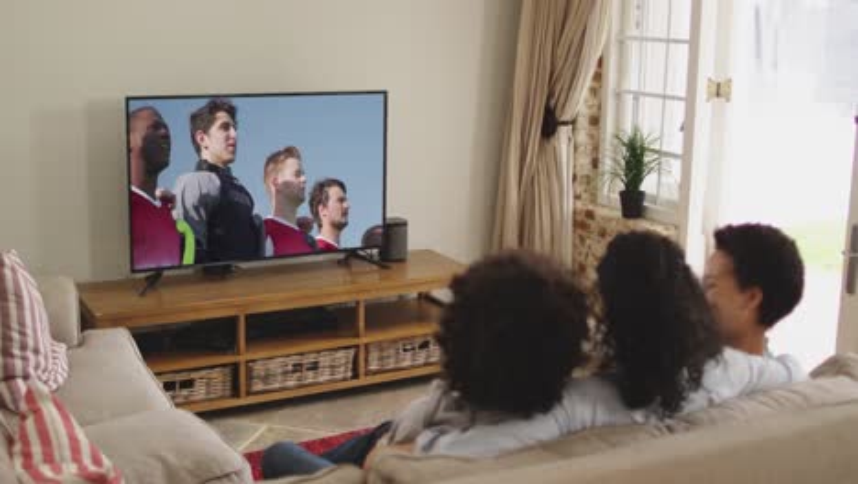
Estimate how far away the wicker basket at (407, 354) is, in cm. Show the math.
Edges: (366, 360), (440, 350)
Real size ≈ 31.6 cm
Size in the image = √((440 - 366)² + (360 - 350)²) = 75 px
Focal length ≈ 1140 px
Depth = focal length · real size / size in the image = 1140 · 31.6 / 75 = 480.3 cm
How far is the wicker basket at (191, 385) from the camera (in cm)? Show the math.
Edges: (163, 388), (234, 379)
Real size ≈ 27.5 cm
Size in the image = √((234 - 163)² + (388 - 379)²) = 72 px
Depth = focal length · real size / size in the image = 1140 · 27.5 / 72 = 435.4 cm
